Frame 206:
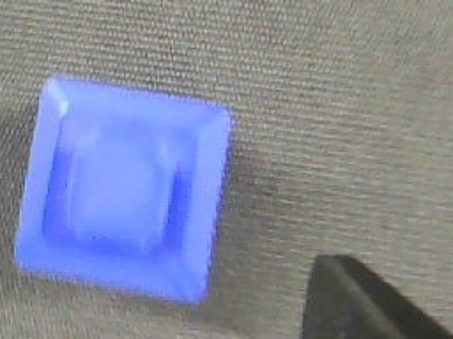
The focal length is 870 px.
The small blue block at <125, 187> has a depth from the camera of 0.192 m.
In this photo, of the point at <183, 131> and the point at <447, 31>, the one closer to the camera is the point at <183, 131>.
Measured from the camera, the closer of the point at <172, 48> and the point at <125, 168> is the point at <125, 168>.
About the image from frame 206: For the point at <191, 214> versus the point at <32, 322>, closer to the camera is the point at <191, 214>.
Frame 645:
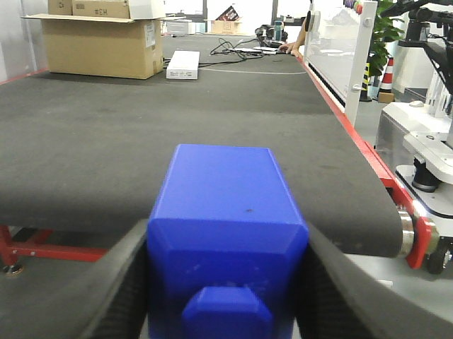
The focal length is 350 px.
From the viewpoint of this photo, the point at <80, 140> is 0.880 m away.
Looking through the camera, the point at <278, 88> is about 1.494 m away.
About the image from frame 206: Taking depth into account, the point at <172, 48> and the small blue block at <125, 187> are 0.097 m apart.
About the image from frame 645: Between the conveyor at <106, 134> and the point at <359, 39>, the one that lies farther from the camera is the point at <359, 39>.
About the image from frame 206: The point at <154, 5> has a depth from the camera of 0.278 m.
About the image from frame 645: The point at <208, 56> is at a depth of 2.278 m.
